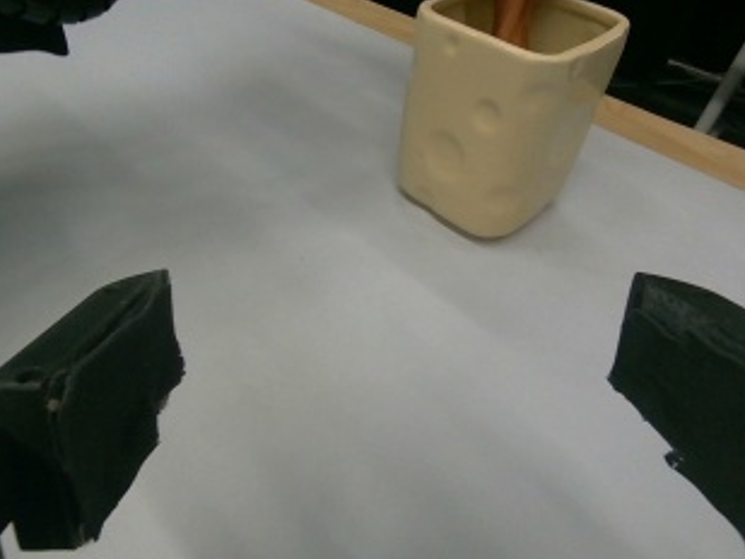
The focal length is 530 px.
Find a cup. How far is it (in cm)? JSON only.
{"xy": [505, 109], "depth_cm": 23.7}
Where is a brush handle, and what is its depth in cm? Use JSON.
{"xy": [514, 8], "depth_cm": 27.1}
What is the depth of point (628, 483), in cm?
20.7
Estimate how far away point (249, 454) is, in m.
0.209
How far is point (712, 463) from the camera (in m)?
0.072
